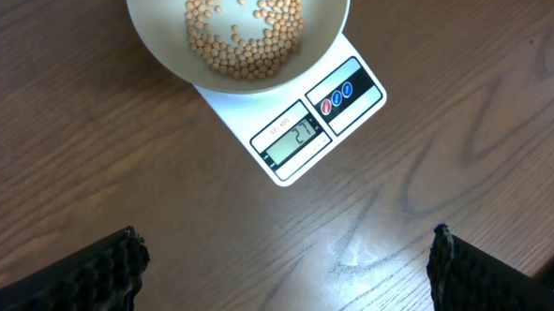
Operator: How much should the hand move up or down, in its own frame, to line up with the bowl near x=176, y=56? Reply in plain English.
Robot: For the arm to point straight at the bowl near x=176, y=56, its up/down shift in the gripper frame is 2.6 centimeters up.
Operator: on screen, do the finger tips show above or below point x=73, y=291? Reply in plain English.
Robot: The finger tips appear above point x=73, y=291 in the image.
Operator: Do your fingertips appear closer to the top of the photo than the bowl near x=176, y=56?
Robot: No.
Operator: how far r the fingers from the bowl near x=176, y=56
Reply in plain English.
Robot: The bowl near x=176, y=56 lies roughly 20.5 centimeters from the fingertips.
